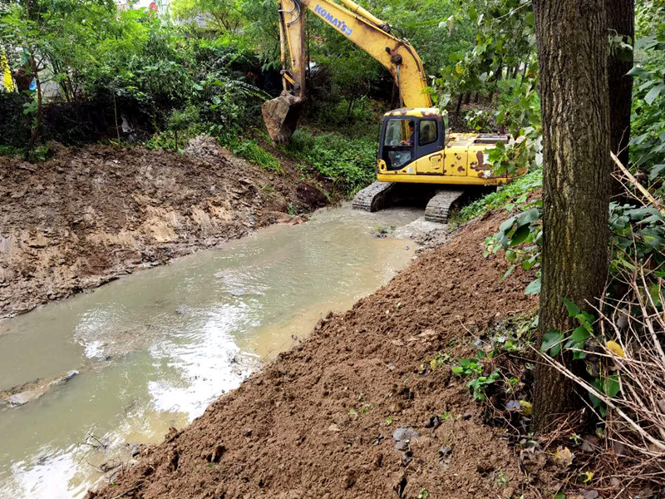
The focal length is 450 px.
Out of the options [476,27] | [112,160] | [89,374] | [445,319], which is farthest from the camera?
[112,160]

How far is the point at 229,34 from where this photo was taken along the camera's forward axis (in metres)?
15.2

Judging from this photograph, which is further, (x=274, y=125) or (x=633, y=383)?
(x=274, y=125)

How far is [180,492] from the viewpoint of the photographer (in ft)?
9.48

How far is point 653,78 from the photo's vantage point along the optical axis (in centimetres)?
259

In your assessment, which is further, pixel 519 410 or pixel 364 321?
pixel 364 321

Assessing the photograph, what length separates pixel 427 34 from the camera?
14.6m

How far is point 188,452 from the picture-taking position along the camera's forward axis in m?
3.31

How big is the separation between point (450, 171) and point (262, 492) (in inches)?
332

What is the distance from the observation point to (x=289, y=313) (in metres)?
6.05

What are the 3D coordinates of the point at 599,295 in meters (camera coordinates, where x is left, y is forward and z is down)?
(-1.22, 2.04, 0.21)

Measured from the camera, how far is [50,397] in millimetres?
4531

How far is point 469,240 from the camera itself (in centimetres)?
643

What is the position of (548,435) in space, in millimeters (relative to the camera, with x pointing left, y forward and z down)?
(-1060, 2195, 913)

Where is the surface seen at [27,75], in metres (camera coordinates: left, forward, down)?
(5.76, 8.45, -3.29)

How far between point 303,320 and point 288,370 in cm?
166

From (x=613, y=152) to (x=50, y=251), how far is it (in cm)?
781

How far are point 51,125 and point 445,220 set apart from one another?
27.5 feet

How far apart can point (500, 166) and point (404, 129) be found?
767cm

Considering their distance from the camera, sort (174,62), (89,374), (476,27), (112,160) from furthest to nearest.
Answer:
(174,62)
(112,160)
(89,374)
(476,27)

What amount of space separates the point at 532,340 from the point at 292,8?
34.4ft

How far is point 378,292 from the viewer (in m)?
5.60

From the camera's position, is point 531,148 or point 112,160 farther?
point 112,160
